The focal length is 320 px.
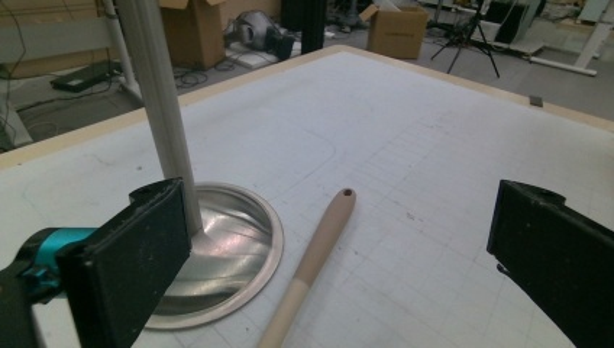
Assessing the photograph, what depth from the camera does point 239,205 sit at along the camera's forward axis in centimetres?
29.1

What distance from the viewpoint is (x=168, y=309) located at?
8.26 inches

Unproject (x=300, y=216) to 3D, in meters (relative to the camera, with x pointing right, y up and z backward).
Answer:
(-0.006, -0.040, -0.292)

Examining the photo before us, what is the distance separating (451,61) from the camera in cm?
274.2

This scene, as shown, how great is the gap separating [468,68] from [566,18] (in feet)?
8.10

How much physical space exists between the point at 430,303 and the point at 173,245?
0.691 feet

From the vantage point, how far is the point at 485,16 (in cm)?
308.9

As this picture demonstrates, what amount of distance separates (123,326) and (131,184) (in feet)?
0.95

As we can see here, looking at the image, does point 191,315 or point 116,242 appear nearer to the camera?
point 116,242

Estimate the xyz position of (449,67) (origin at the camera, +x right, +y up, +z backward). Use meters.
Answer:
(1.195, 0.893, -2.628)

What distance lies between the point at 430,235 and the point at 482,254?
44 mm

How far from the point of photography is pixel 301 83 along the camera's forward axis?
54.2 centimetres

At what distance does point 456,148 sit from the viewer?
0.40 metres

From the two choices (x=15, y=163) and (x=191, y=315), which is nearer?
(x=191, y=315)

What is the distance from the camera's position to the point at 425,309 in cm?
22.6

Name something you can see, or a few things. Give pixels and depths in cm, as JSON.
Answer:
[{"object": "handle", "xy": [319, 245], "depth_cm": 24.8}]

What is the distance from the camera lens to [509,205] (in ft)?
0.27
